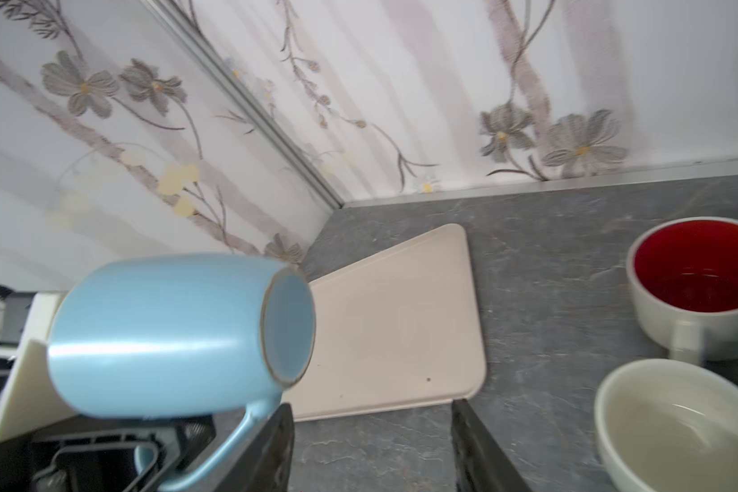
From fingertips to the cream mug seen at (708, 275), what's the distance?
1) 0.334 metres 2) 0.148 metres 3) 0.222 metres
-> 1
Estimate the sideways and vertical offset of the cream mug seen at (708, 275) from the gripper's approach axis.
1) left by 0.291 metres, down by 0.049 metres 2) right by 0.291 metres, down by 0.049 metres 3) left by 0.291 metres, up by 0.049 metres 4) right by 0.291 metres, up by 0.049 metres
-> 2
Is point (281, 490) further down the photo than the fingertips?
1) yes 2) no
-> 1
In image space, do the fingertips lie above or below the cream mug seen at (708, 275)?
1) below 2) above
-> 1
